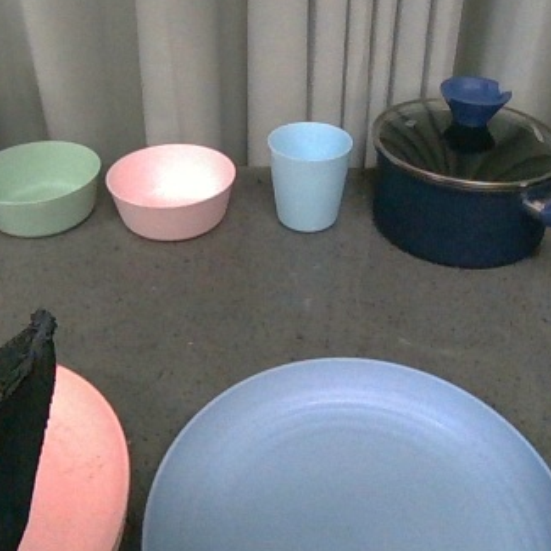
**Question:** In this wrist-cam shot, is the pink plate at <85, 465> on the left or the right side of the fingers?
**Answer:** left

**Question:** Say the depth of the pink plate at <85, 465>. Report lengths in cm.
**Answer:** 37.8 cm

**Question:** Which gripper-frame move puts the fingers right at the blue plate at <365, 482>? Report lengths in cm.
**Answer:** 4.3 cm right, 26.7 cm down and 17.5 cm forward

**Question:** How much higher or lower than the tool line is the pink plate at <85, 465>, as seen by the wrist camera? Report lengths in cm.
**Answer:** 25.2 cm down

